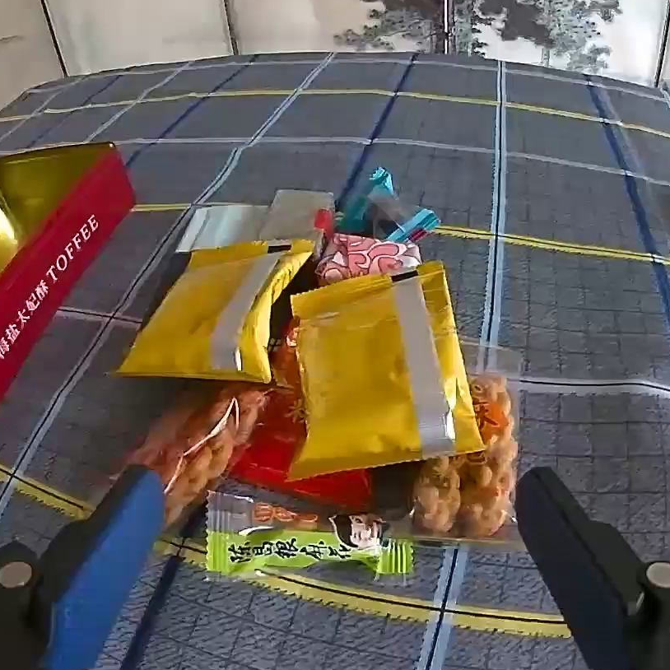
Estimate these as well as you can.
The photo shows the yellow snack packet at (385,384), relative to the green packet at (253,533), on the right.
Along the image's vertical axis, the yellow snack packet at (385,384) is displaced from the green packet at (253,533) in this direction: up.
